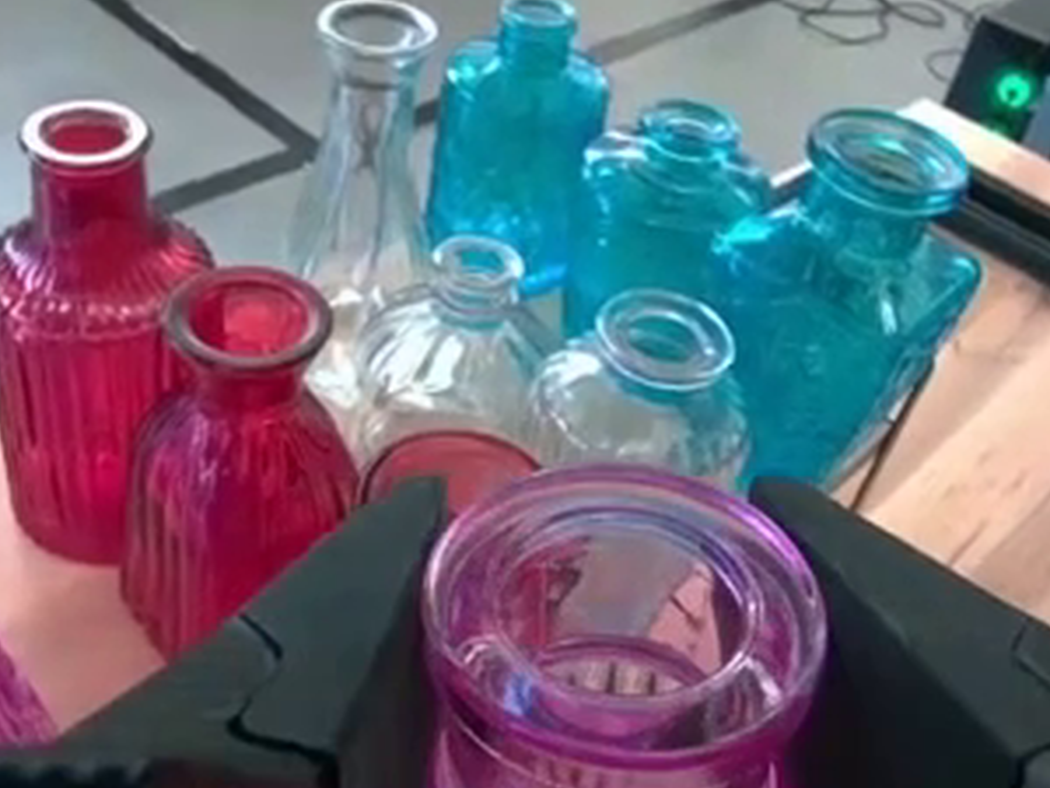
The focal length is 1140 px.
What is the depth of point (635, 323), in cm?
29.9
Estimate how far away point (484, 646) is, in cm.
8.5
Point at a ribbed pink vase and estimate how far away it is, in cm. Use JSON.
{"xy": [624, 604], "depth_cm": 9.5}
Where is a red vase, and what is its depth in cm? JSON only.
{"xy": [78, 271], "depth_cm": 27.3}
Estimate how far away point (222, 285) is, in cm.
26.3
